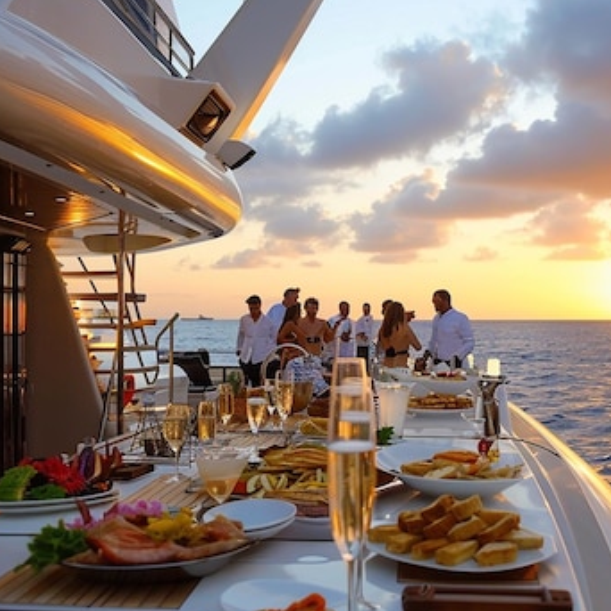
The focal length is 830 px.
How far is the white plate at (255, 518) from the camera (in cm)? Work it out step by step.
Opposite edges: (202, 518), (295, 518)
Real span ≈ 19.8 cm
Span in the image = 295 − 202 = 93 px
Distance = focal length × real span / span in the image = 830 × 19.8 / 93 = 176.7 cm
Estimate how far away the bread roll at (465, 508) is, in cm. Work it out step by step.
Opposite edges: (448, 514), (481, 500)
Real span ≈ 7.0 cm
Span in the image = √((481 − 448)² + (514 − 500)²) = 36 px
Distance = focal length × real span / span in the image = 830 × 7.0 / 36 = 161.4 cm
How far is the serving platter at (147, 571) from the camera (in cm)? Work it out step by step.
Opposite edges: (60, 564), (246, 552)
Real span ≈ 32.1 cm
Span in the image = √((246 − 60)² + (564 − 552)²) = 186 px
Distance = focal length × real span / span in the image = 830 × 32.1 / 186 = 143.2 cm
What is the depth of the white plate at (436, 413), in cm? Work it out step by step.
Opposite edges: (407, 413), (473, 413)
Real span ≈ 31.2 cm
Span in the image = 473 − 407 = 66 px
Distance = focal length × real span / span in the image = 830 × 31.2 / 66 = 392.4 cm
